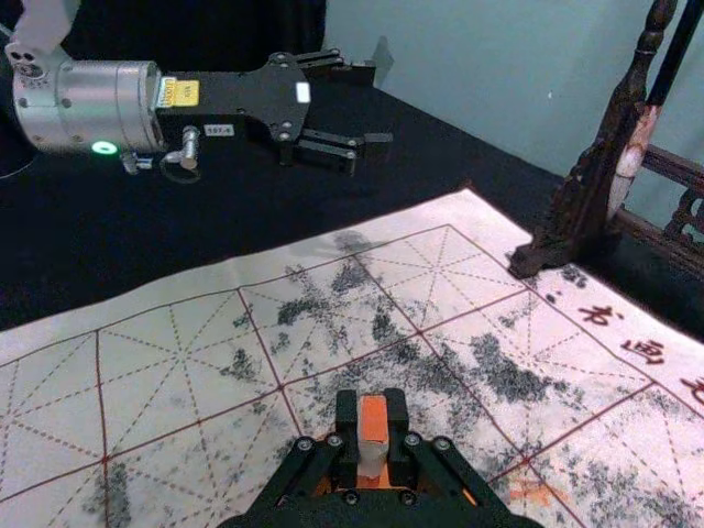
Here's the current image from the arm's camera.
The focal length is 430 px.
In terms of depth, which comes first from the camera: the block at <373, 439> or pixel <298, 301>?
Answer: the block at <373, 439>
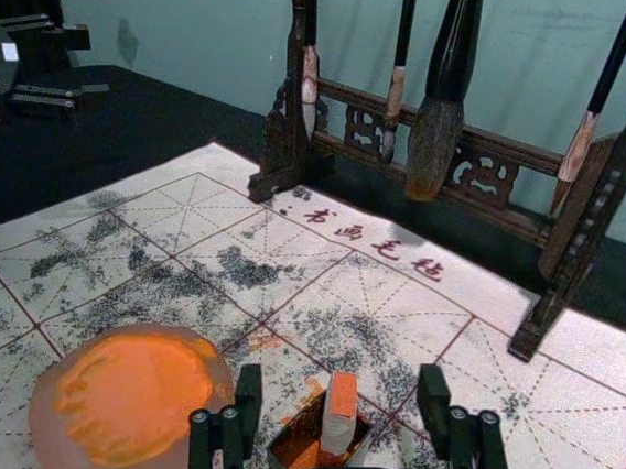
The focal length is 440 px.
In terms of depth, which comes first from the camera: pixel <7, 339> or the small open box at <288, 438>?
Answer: the small open box at <288, 438>
